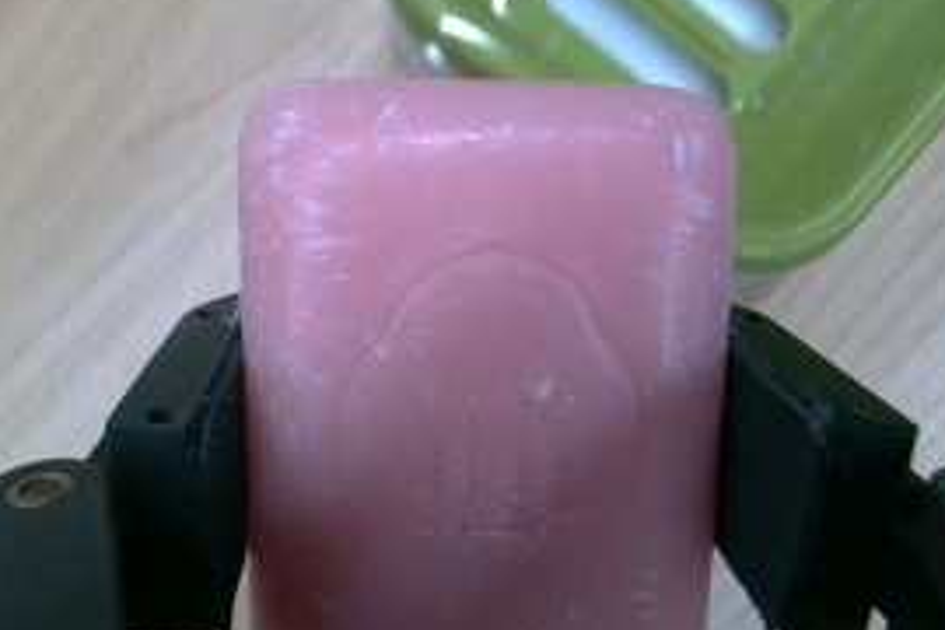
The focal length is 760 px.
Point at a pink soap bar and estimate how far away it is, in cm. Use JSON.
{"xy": [488, 222], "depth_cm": 6.9}
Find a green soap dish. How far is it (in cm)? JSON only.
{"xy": [838, 22], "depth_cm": 13.9}
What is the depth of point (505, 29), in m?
0.14
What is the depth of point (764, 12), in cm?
14.3
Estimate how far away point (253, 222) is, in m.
0.07
